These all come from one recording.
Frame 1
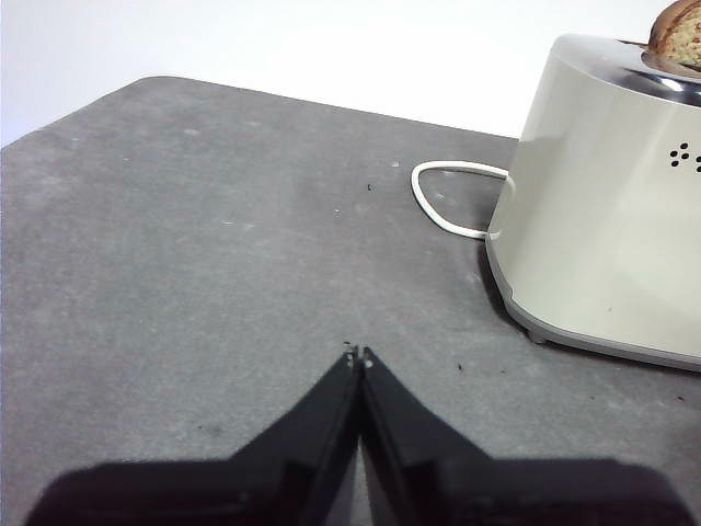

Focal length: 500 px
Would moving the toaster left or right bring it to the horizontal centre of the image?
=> Left.
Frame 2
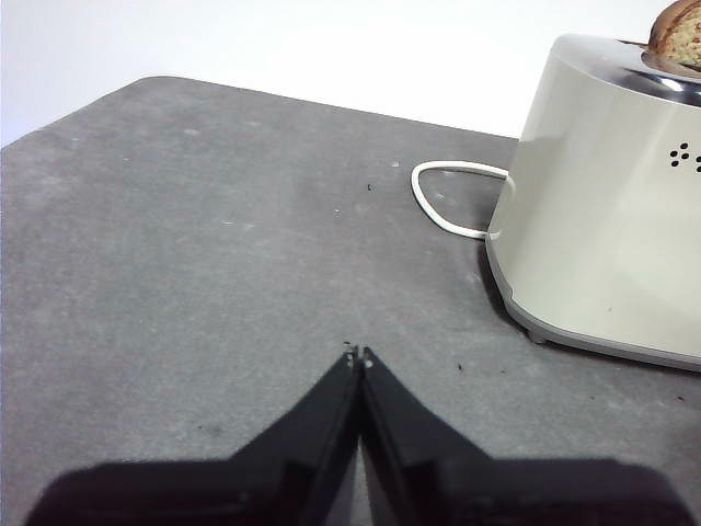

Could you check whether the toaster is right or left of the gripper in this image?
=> Right.
